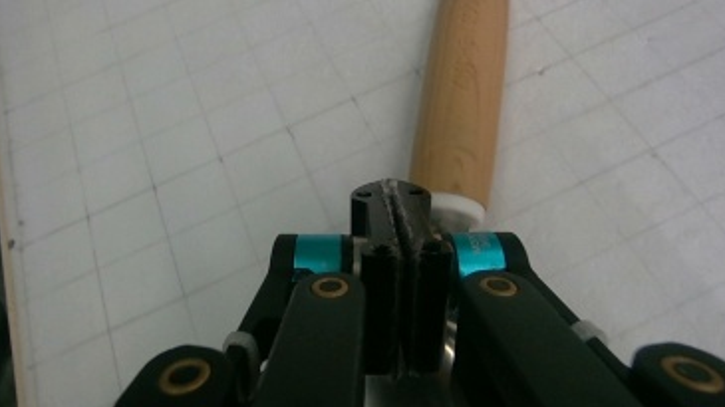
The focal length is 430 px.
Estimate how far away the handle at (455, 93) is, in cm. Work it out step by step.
Real span: about 2.2 cm
Endpoints: (424, 90), (501, 99)
Span in the image = sqrt((501 - 424)^2 + (99 - 90)^2) = 78 px
Distance from the camera = focal length * real span / span in the image = 430 * 2.2 / 78 = 12.1 cm
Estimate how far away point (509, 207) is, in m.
0.124
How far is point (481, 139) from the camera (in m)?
0.115
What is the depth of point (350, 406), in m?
0.045
